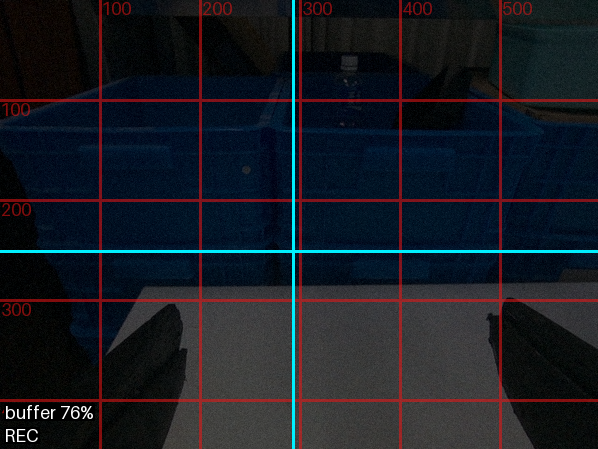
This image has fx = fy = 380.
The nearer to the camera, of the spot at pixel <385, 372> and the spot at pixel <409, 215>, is the spot at pixel <385, 372>.
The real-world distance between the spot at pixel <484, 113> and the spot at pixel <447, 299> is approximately 11 inches.
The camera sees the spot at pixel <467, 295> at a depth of 19 inches.
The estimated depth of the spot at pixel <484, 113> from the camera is 21 inches.
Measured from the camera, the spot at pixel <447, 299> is 19 inches away.
